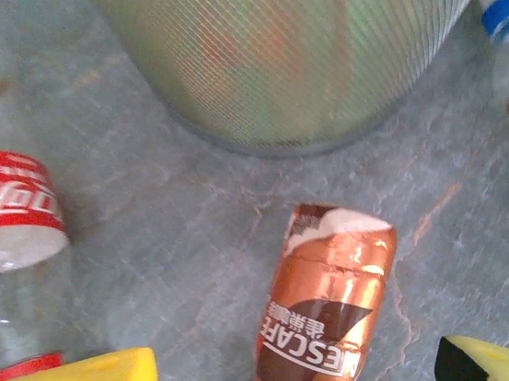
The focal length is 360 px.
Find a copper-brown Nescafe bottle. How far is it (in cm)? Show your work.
Location: (322, 322)
Opposite edges: (263, 314), (369, 345)
Span in the image = √((369 - 263)² + (345 - 314)²) = 110 px
Actual span ≈ 5.3 cm
Depth = focal length × actual span / span in the image = 360 × 5.3 / 110 = 17.3 cm
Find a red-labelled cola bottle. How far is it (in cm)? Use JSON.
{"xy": [28, 230], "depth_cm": 18.5}
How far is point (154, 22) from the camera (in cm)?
13.4
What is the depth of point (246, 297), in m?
0.219
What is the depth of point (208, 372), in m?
0.207
